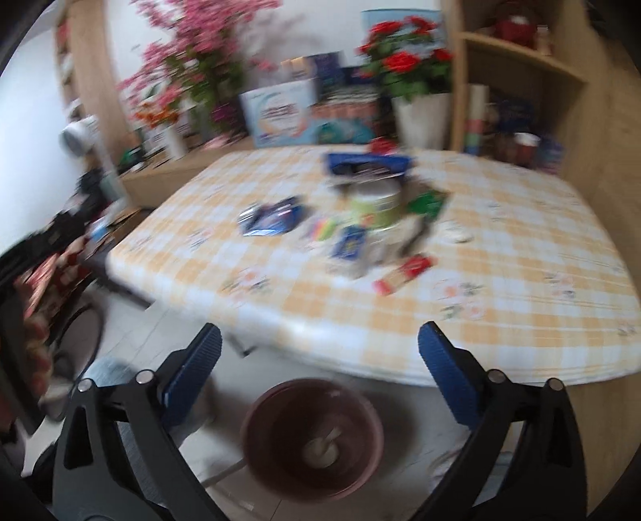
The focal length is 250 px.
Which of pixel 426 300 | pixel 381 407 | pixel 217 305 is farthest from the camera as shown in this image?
pixel 381 407

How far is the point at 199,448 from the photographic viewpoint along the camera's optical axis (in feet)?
1.748

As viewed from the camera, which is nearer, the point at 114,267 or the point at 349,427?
the point at 114,267

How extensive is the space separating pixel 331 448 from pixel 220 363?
474 millimetres

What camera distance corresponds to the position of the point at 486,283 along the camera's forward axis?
27.1 centimetres

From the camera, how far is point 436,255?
319 millimetres

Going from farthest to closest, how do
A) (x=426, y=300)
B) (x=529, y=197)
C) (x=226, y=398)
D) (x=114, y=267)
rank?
1. (x=226, y=398)
2. (x=114, y=267)
3. (x=529, y=197)
4. (x=426, y=300)

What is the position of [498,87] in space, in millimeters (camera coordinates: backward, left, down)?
(-573, -668, -637)

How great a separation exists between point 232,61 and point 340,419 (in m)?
1.432

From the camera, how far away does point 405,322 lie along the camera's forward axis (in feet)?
0.844

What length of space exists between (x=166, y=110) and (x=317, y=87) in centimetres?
82.6

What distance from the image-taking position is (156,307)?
0.975 meters

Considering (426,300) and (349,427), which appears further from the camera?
(349,427)

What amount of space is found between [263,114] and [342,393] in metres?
0.904

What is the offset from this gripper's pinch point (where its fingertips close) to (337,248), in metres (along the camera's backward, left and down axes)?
(-0.188, -0.021, -0.047)

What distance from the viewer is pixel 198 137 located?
3.847 feet

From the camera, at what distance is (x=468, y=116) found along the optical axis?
1.670 feet

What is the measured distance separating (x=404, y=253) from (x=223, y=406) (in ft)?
2.370

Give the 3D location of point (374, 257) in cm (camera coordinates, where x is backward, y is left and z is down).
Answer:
(-33.3, -7.3, 0.1)

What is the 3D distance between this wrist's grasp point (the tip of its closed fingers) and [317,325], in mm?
149

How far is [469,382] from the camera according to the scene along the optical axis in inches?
2.50

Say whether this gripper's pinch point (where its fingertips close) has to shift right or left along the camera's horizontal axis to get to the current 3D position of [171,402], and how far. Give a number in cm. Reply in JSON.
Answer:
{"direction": "left", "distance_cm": 5.0}

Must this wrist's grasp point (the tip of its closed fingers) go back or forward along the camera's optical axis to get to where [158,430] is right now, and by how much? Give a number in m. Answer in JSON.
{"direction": "back", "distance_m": 0.087}

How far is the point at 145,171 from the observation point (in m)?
1.162

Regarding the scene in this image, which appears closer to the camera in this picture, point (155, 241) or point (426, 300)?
point (426, 300)

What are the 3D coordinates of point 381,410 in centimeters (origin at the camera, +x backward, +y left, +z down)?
(-58.8, -17.3, 43.5)

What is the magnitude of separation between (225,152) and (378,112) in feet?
2.181
